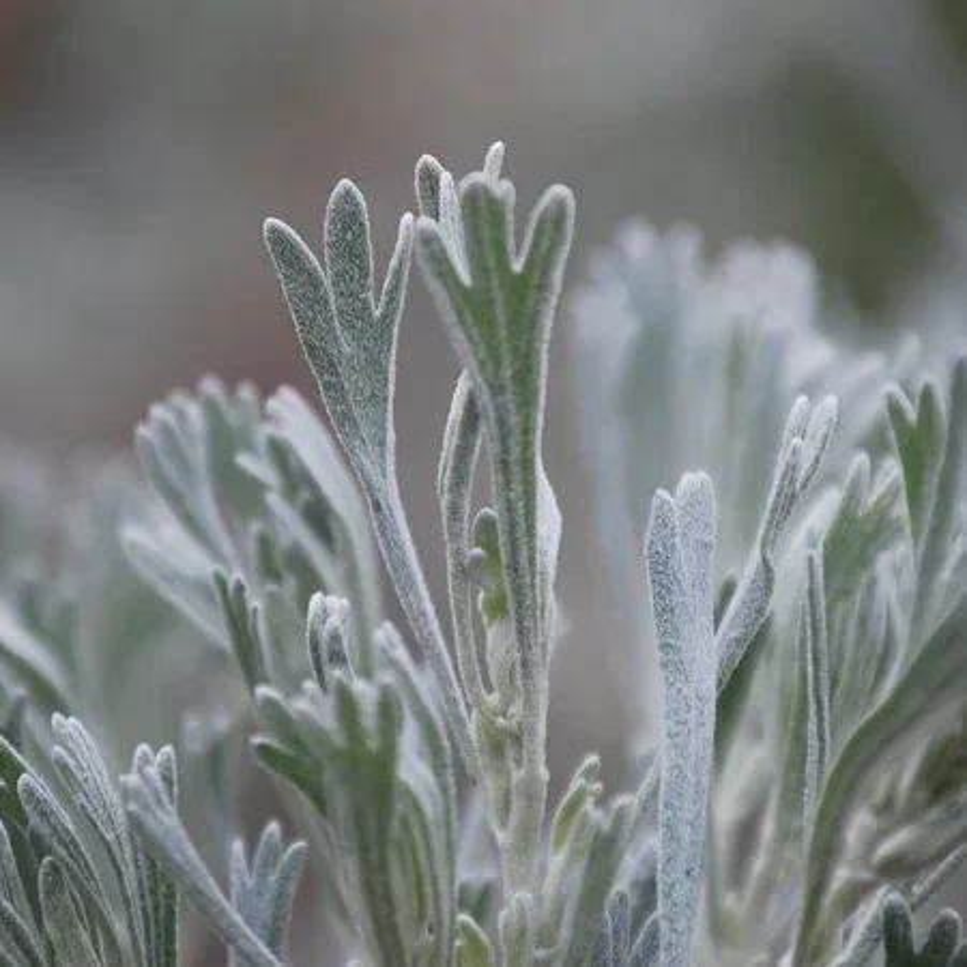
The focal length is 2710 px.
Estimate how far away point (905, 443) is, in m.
0.144
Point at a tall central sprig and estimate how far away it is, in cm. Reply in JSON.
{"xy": [486, 415], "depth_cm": 13.8}
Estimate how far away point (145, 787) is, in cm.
13.2
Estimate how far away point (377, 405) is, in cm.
14.4
